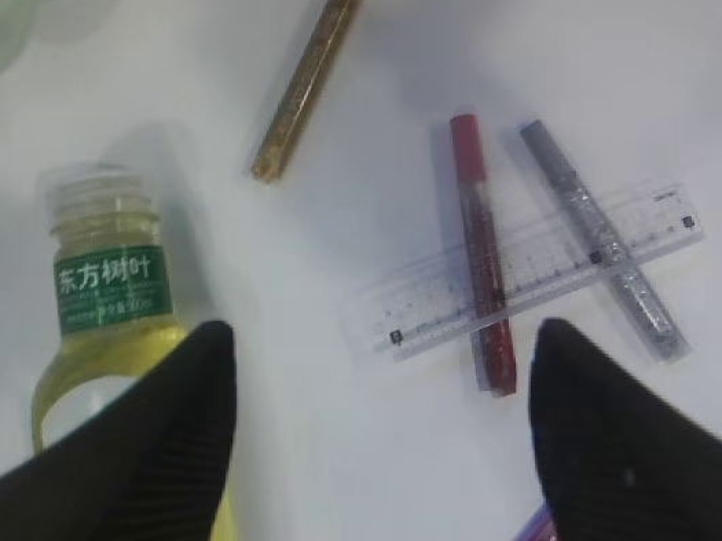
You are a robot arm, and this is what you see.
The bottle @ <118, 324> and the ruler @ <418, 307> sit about 5 inches from each other.
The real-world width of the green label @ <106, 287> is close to 1 inch.
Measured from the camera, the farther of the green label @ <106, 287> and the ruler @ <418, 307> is the ruler.
